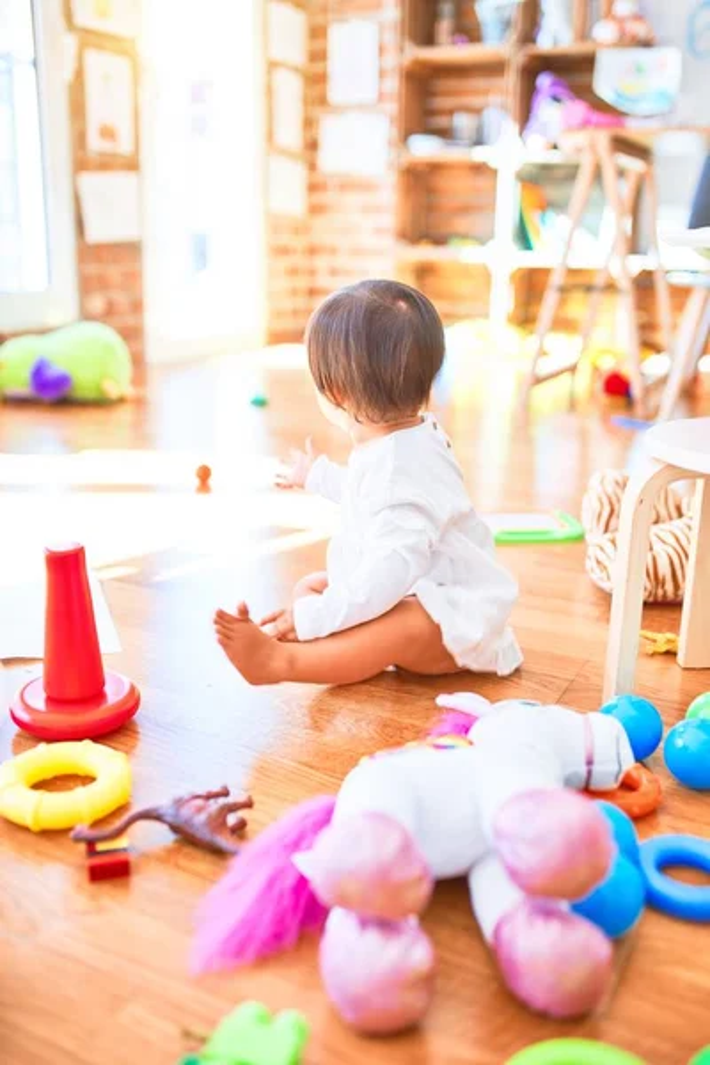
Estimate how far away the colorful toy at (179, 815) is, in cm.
80.6
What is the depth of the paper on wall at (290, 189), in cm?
414.5
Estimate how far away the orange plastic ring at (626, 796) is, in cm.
86.7
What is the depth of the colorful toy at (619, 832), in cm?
75.6
